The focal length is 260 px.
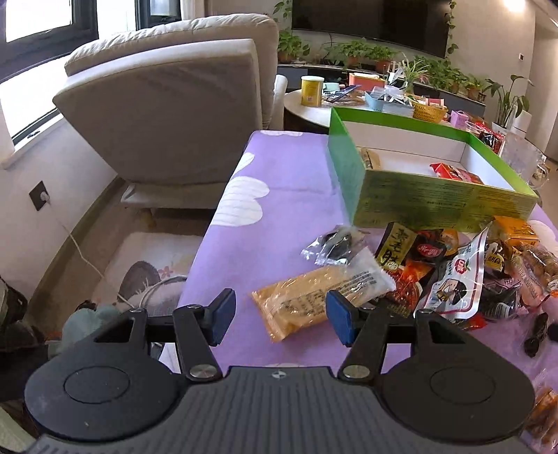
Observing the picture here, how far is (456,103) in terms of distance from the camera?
1944 mm

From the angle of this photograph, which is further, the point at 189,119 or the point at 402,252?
the point at 189,119

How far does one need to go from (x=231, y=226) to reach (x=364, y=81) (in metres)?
1.193

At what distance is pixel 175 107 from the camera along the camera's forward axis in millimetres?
519

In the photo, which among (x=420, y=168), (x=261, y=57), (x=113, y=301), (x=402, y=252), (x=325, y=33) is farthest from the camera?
(x=325, y=33)

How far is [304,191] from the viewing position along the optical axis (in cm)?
30.2

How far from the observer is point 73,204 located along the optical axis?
2.833 ft

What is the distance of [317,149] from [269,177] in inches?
4.54

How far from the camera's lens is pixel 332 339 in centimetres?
17.2

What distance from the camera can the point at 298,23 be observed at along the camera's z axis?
1.789 meters

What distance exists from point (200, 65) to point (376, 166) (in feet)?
1.239

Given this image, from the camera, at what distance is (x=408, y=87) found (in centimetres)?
103.3

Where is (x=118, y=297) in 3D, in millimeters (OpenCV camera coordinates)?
(-540, 207, 750)

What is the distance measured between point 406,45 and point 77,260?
2.974m

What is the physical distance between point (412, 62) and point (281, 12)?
52.84 inches

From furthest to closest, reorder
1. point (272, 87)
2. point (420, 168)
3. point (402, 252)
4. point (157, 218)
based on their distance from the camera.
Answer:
point (157, 218) → point (272, 87) → point (420, 168) → point (402, 252)

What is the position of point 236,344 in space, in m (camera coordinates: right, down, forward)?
(-0.029, 0.075, 0.168)

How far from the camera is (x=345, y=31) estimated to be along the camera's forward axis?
1.795 meters

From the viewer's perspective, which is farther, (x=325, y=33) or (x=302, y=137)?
(x=325, y=33)

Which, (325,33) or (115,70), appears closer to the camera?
(115,70)

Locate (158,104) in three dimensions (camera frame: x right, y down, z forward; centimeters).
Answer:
(-27.6, -30.1, 50.1)

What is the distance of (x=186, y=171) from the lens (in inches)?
31.09

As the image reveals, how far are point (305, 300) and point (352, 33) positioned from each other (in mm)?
2583
